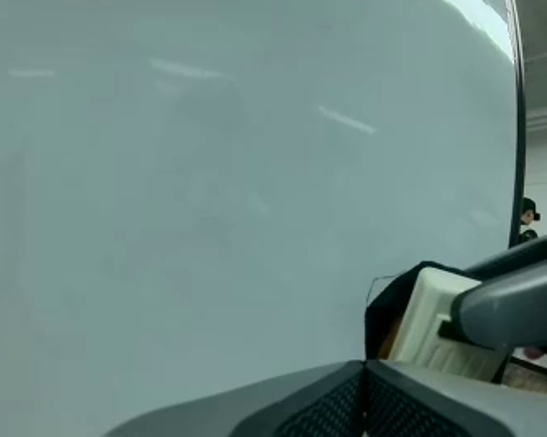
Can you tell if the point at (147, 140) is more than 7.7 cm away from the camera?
yes
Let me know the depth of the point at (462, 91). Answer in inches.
about 6.5 in
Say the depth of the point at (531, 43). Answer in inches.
about 53.5 in
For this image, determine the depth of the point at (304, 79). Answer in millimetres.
about 136 mm
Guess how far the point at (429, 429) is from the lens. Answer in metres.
about 0.047 m
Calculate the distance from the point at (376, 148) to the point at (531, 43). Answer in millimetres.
about 3300 mm
